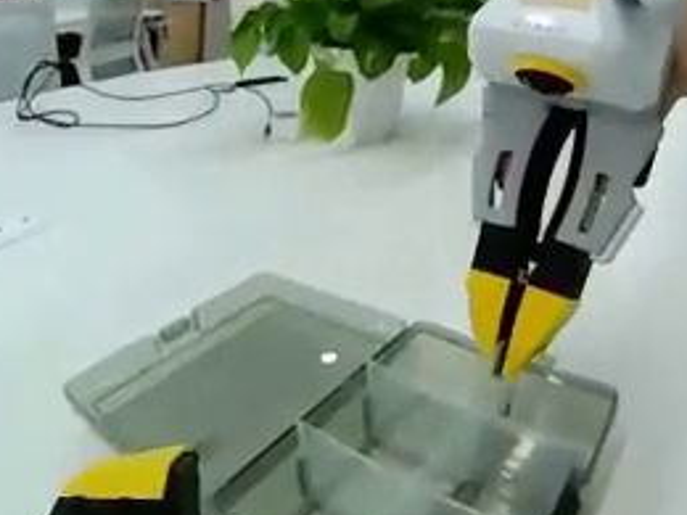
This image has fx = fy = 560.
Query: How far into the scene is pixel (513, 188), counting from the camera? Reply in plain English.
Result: The scene depth at pixel (513, 188) is 23.2 cm.
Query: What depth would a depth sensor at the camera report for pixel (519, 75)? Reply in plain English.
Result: The z-distance from the camera to pixel (519, 75) is 18.1 cm.
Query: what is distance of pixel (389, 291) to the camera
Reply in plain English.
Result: The camera is separated from pixel (389, 291) by 41.6 cm.
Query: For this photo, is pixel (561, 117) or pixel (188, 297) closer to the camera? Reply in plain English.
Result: In this photo, of pixel (561, 117) and pixel (188, 297), the one closer to the camera is pixel (561, 117).
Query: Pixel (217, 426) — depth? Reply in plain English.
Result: The depth of pixel (217, 426) is 25.2 cm.
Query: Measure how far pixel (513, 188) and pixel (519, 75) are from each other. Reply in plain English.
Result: The actual distance between pixel (513, 188) and pixel (519, 75) is close to 6.3 cm.
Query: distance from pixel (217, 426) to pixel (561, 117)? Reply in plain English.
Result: The real-world distance between pixel (217, 426) and pixel (561, 117) is approximately 21.2 cm.
